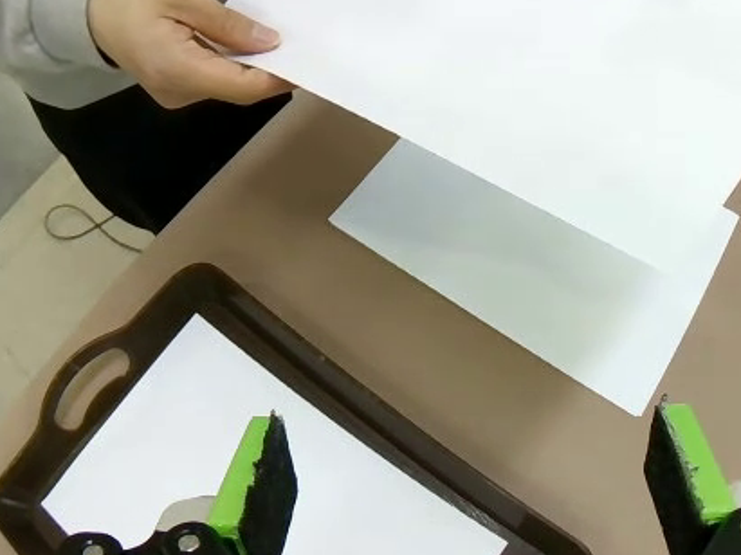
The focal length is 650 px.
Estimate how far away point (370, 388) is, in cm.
48.1
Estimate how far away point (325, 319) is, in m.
0.504
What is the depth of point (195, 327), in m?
0.493
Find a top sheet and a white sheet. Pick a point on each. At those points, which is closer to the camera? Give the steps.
Top sheet: pixel (604, 74), depth ~ 35.9 cm
White sheet: pixel (565, 294), depth ~ 52.4 cm
Compare the depths: 35.9 < 52.4
Answer: top sheet
